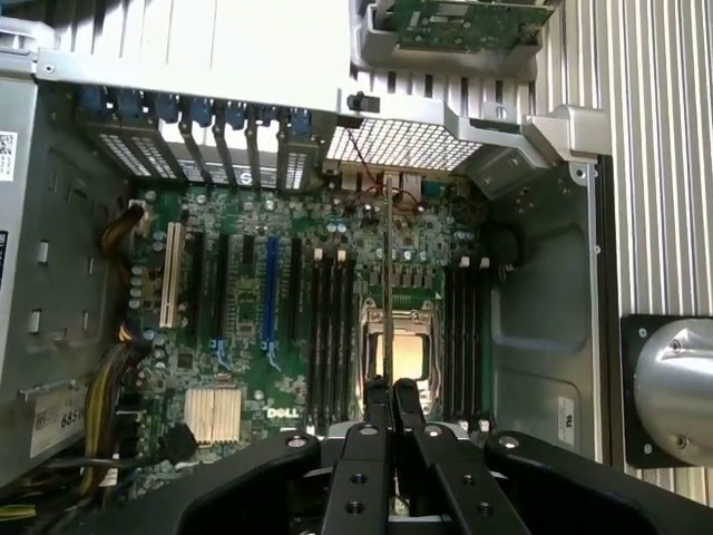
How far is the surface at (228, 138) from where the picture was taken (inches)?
11.6 inches.

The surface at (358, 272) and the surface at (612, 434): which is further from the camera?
The surface at (358, 272).

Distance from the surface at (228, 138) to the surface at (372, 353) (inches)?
8.4 inches.

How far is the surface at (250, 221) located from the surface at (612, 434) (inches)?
12.3 inches.

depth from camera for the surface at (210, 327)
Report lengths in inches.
14.6 inches.

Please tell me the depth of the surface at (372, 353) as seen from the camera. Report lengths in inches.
15.4 inches.

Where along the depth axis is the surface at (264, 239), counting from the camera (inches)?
15.3 inches.

